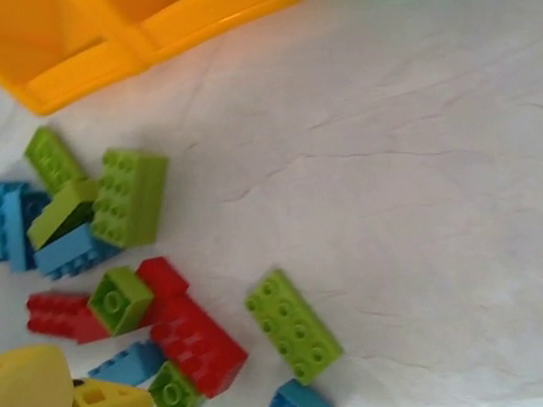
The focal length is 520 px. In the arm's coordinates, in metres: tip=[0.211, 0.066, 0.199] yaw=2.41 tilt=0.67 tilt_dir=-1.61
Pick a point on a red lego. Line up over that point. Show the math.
Red lego: pixel (195, 343)
Where the gripper would land: (478, 255)
Gap right in the image ≈ -0.172 m
Gap up in the image ≈ -0.062 m
Image right, in the arm's axes = (cos(yaw), sin(yaw)) = (cos(2.41), sin(2.41)) = (-0.744, 0.668)
Image up, in the arm's axes = (-sin(yaw), cos(yaw)) = (-0.668, -0.744)
Move = gap right × image right + gap up × image up = -0.172 × (-0.744, 0.668) + (-0.062) × (-0.668, -0.744) = (0.169, -0.069) m
Goal = tip + move = (0.211, 0.066) + (0.169, -0.069) = (0.380, -0.003) m
Distance to move = √(0.169² + (-0.069)²) = 0.183 m
Already lined up (within 0.02 m)? 0.183 ≥ 0.02, so no
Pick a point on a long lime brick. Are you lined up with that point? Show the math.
Long lime brick: pixel (70, 208)
Where the gripper would land: (478, 255)
Gap right in the image ≈ -0.277 m
Gap up in the image ≈ 0.024 m
Image right, in the arm's axes = (cos(yaw), sin(yaw)) = (cos(2.41), sin(2.41)) = (-0.744, 0.668)
Image up, in the arm's axes = (-sin(yaw), cos(yaw)) = (-0.668, -0.744)
Move = gap right × image right + gap up × image up = -0.277 × (-0.744, 0.668) + 0.024 × (-0.668, -0.744) = (0.190, -0.203) m
Goal = tip + move = (0.211, 0.066) + (0.190, -0.203) = (0.401, -0.137) m
Distance to move = √(0.190² + (-0.203)²) = 0.278 m
Lined up (within 0.02 m)? 0.278 ≥ 0.02, so no
